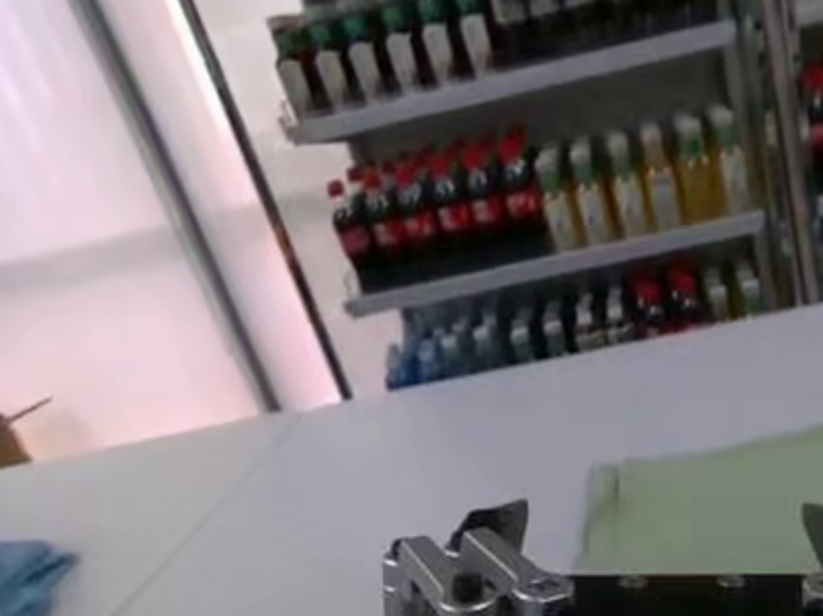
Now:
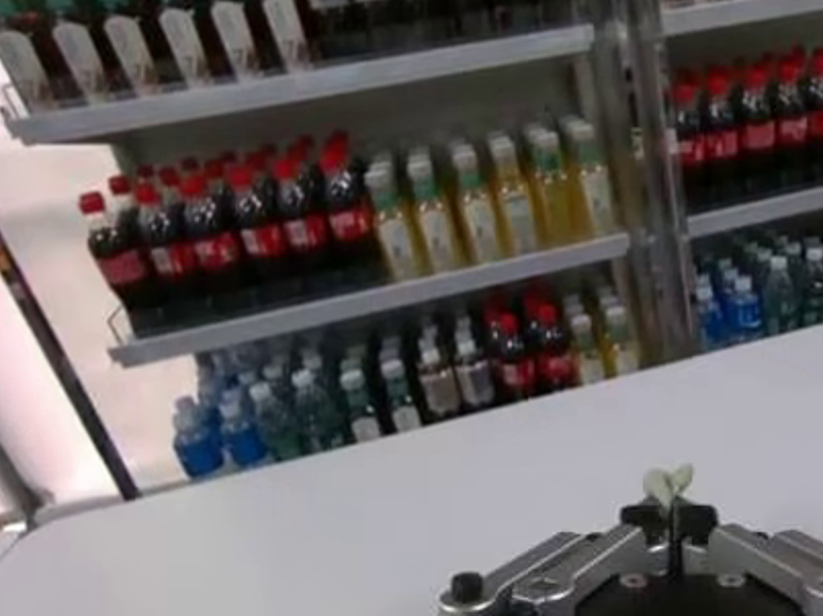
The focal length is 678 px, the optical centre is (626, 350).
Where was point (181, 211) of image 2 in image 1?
[395, 194]
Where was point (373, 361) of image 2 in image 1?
[538, 321]
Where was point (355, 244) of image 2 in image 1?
[525, 220]
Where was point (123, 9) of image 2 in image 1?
[362, 37]
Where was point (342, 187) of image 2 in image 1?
[517, 172]
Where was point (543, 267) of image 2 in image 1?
[682, 241]
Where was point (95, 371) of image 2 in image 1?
[334, 320]
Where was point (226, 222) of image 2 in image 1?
[428, 202]
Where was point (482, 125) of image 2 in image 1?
[637, 116]
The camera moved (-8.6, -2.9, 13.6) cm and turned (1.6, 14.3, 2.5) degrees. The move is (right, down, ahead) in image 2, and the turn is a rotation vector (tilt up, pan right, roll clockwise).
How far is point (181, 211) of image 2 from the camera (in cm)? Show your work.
In image 1: (395, 194)
Lens distortion: small
Corrected for the turn = (395, 194) rotated by (-1.6, -14.3, -2.5) degrees = (179, 210)
Parallax in x = 179 - 181 = -2 px, too small to triangulate
Depth: about 108.1 cm
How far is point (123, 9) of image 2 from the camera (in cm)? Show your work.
In image 1: (362, 37)
Lens distortion: small
Corrected for the turn = (362, 37) rotated by (-1.6, -14.3, -2.5) degrees = (131, 33)
Parallax in y = 33 - 9 = 24 px
Pixels from centre = 33 - 350 = -317 px
Depth = (focal length * move down - pixels from centre * move ahead) / parallax = (678 * (-2.9) - (-317) * 13.6) / 24 = (-1966.2 - (-4311.2)) / 24 = 2345 / 24 = 97.7 cm
